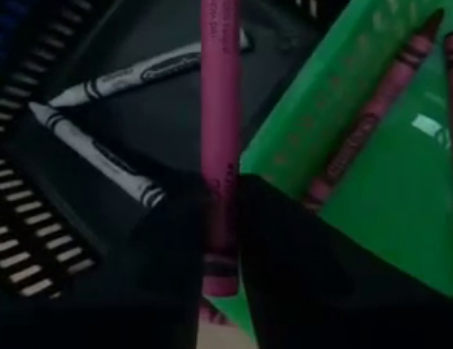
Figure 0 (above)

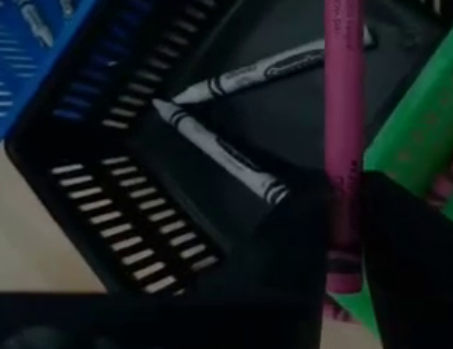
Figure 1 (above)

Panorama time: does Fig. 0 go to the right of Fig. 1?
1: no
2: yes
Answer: 2: yes
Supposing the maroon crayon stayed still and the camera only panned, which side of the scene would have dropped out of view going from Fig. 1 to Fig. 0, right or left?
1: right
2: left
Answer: 2: left
